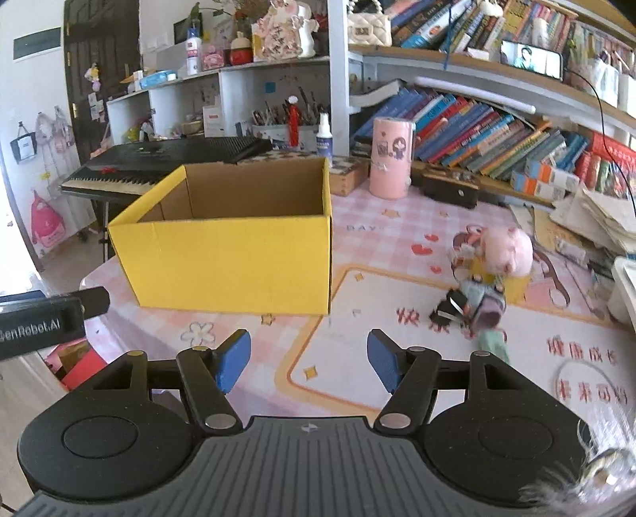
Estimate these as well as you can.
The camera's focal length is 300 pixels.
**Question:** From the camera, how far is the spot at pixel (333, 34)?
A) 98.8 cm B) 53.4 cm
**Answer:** B

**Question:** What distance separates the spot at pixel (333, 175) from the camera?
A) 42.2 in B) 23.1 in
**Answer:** B

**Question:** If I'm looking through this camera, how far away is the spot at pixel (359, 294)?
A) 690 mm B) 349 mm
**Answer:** B

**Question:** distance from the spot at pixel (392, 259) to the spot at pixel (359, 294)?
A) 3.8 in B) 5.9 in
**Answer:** A

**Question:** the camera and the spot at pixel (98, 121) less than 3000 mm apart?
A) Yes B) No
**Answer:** A

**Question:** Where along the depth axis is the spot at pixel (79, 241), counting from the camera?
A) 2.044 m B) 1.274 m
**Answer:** A

